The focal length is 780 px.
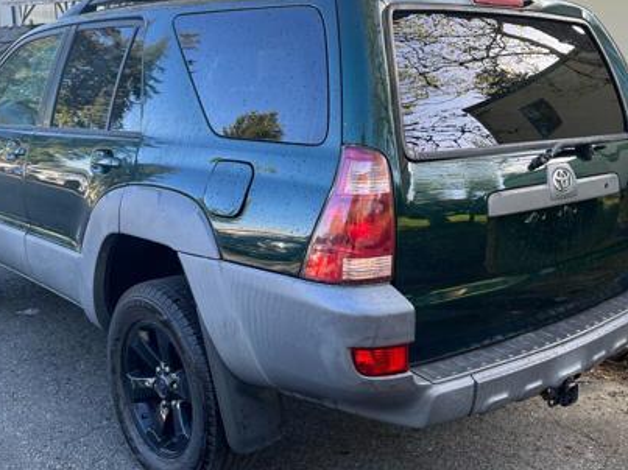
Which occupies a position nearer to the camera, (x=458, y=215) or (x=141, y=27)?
(x=458, y=215)

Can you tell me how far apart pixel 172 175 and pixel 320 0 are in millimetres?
872

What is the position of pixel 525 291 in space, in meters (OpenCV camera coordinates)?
(0.77, 0.21, 2.83)

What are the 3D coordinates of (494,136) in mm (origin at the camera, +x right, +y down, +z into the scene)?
(646, -353, 2795)

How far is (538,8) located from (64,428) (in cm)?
285

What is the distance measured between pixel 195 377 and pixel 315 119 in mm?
1061

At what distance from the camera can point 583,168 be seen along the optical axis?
2959 mm

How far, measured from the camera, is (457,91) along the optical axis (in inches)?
110

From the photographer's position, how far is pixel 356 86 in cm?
245

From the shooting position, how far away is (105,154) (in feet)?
11.2

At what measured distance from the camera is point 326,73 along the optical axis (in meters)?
2.53

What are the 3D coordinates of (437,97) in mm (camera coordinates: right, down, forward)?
(425, -475, 2698)

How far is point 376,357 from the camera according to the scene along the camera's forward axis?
2.39 metres

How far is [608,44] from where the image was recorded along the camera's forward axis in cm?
345

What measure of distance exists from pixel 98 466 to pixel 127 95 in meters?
1.63

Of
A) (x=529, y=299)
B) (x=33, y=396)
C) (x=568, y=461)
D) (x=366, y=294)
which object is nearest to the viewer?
(x=366, y=294)

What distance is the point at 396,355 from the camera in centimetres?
241

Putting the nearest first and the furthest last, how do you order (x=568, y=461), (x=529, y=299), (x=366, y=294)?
(x=366, y=294) → (x=529, y=299) → (x=568, y=461)

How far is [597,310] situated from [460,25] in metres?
1.27

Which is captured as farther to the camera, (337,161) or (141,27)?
(141,27)

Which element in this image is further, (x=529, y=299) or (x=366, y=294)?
(x=529, y=299)

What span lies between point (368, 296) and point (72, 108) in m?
2.19

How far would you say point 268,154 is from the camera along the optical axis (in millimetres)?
2634
